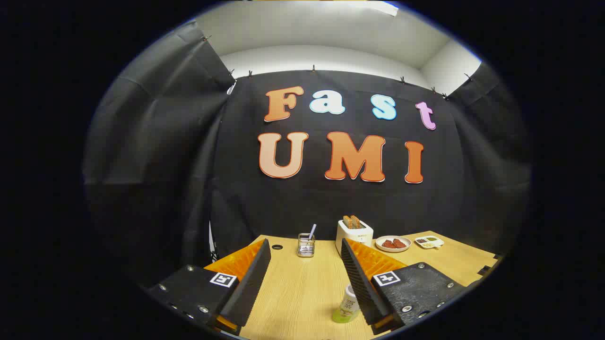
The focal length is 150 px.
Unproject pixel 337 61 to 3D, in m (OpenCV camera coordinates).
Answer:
(0.281, -1.183, 0.996)

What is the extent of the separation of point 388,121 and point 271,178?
0.827 meters

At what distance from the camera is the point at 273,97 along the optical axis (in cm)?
90.5

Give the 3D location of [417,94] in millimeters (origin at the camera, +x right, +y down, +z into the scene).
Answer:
(903, -768, 838)

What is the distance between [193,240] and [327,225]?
797 mm

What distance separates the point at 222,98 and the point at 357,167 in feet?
3.422

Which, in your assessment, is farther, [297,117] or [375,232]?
[297,117]

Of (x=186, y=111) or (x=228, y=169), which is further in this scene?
(x=228, y=169)

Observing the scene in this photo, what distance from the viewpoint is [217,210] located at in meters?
0.829

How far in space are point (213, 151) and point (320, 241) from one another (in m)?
0.877

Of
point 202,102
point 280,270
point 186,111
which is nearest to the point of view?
point 280,270

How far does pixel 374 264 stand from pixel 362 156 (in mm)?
787

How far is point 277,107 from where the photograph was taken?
0.894 m

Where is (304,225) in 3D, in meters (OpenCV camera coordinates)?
(-0.010, 0.311, 0.812)

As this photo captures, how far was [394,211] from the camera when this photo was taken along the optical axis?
2.522 feet

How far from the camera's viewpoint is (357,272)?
0.087m

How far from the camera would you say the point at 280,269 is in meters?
0.460

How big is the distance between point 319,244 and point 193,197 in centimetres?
74.7

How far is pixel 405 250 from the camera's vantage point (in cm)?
52.6

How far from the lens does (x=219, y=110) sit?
85.1cm

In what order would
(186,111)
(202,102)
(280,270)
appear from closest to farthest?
(280,270) < (186,111) < (202,102)

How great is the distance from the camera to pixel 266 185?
85.1 cm
